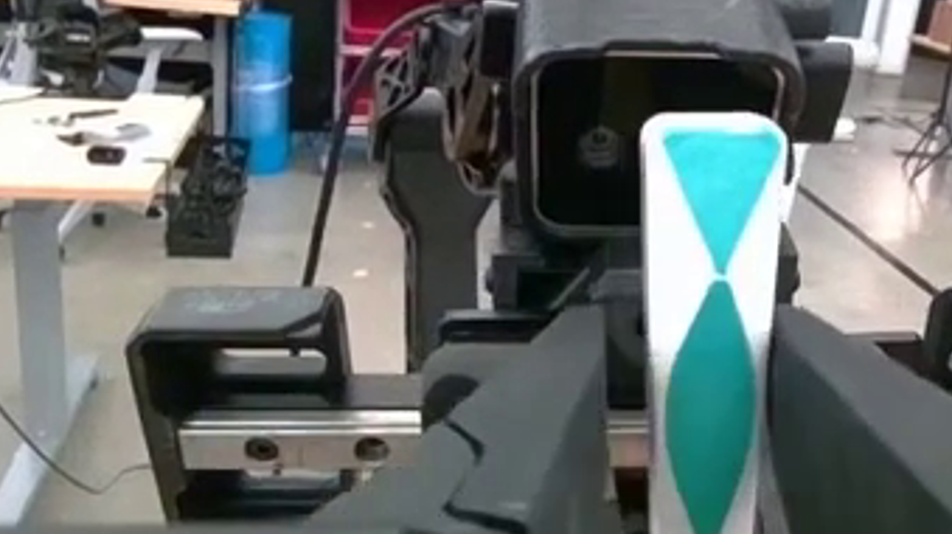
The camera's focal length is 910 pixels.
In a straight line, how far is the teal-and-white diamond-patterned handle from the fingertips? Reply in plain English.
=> Close to 2.8 centimeters.
